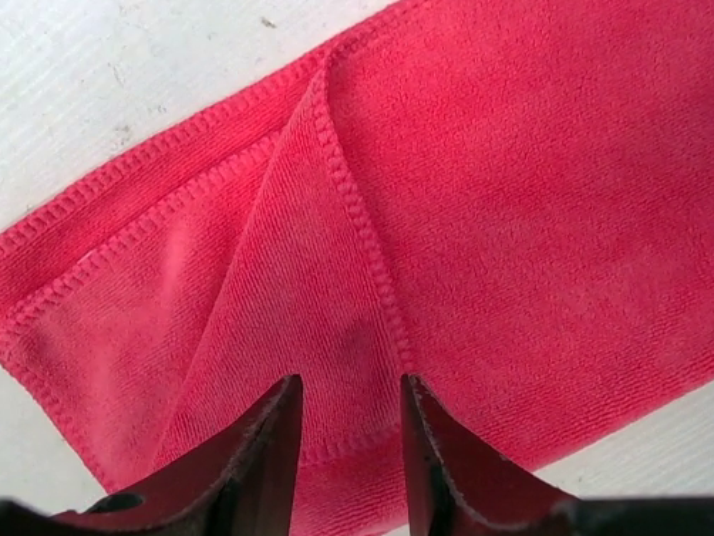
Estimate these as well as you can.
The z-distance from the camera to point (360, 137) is 17.3 cm.
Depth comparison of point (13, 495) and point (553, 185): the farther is point (13, 495).
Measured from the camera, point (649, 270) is 16.9 cm away.
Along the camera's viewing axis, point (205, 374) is 19.0 cm out.
